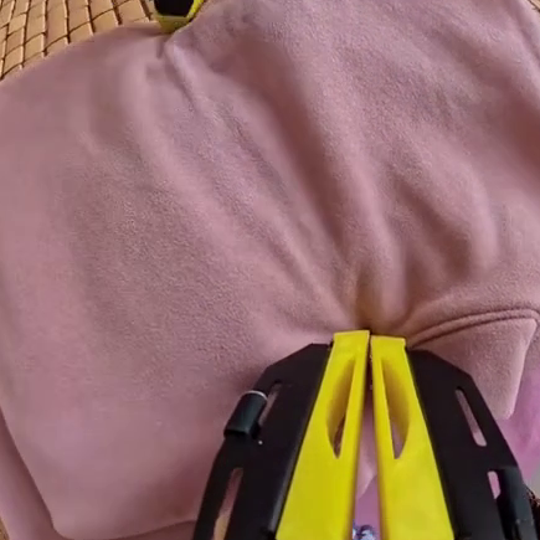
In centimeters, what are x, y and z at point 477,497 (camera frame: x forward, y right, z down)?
(5.3, 4.0, 4.7)

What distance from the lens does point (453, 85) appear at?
182 mm

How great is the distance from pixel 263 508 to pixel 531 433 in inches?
8.37

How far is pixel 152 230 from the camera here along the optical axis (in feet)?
0.57

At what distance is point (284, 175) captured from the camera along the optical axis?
18.1cm

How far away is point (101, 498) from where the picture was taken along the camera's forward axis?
0.15 m

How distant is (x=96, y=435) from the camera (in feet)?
0.51

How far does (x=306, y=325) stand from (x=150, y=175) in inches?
4.33

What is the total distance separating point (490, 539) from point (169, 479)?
0.15 m

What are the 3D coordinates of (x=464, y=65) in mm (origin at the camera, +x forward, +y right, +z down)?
(182, 111, -137)

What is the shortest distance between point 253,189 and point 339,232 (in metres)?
0.05

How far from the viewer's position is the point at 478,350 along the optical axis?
0.482 ft

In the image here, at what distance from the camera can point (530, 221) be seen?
16.7 cm

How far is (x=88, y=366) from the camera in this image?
0.531 feet

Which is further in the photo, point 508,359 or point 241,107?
point 241,107

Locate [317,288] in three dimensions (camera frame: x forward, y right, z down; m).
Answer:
(0.172, 0.023, 0.009)

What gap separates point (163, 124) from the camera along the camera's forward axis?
7.30 inches

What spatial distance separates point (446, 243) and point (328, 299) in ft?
0.23

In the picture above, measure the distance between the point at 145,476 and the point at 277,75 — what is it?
0.720ft
